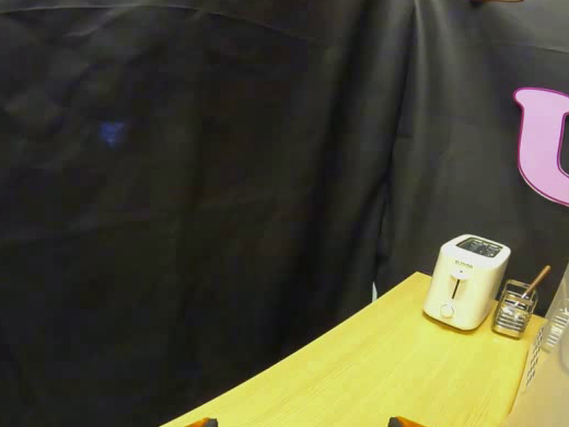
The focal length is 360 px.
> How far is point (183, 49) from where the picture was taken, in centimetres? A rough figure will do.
It's 47 centimetres away.
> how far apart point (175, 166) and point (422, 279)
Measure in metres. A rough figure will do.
approx 0.65 metres
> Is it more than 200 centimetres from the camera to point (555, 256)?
Nope.
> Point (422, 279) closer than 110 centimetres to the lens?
Yep.
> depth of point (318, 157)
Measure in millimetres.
Close to 708 millimetres.
